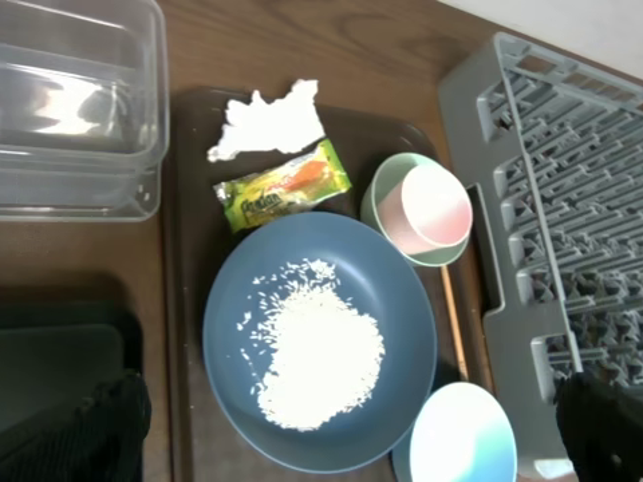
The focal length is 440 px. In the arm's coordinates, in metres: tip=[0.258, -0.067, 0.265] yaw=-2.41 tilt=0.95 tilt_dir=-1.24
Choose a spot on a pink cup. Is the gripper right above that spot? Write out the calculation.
Pink cup: pixel (425, 208)
Where the gripper would land: (170, 408)
Offset right in the image ≈ 0.175 m
Offset up in the image ≈ 0.171 m
Image right, in the arm's axes = (cos(yaw), sin(yaw)) = (cos(-2.41), sin(-2.41)) = (-0.744, -0.668)
Image up, in the arm's axes = (-sin(yaw), cos(yaw)) = (0.668, -0.744)
Move = offset right × image right + offset up × image up = 0.175 × (-0.744, -0.668) + 0.171 × (0.668, -0.744) = (-0.016, -0.244) m
New position = tip + move = (0.258, -0.067) + (-0.016, -0.244) = (0.242, -0.311) m
Length of the move = √((-0.016)² + (-0.244)²) = 0.245 m
Lined up (within 0.02 m)? 0.245 ≥ 0.02, so no
